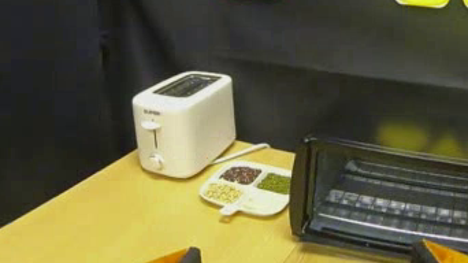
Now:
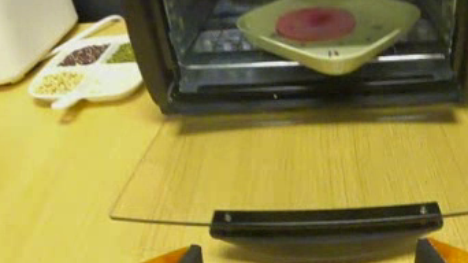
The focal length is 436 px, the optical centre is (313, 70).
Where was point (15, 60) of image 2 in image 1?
[191, 165]
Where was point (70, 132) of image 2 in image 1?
[225, 229]
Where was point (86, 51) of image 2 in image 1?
[243, 171]
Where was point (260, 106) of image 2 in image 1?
[357, 247]
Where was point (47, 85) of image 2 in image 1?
[212, 191]
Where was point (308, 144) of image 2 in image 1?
out of view
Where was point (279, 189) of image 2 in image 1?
out of view
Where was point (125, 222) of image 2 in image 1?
out of view
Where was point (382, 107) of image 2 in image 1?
out of view
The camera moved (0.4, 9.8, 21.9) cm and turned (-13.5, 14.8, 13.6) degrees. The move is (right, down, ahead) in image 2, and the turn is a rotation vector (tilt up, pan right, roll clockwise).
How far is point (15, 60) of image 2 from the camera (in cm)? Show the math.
In image 1: (191, 165)
Lens distortion: too large to triangulate
Depth ≈ 44.2 cm
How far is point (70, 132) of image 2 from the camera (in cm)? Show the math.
In image 1: (225, 229)
Lens distortion: too large to triangulate
Depth ≈ 37.0 cm
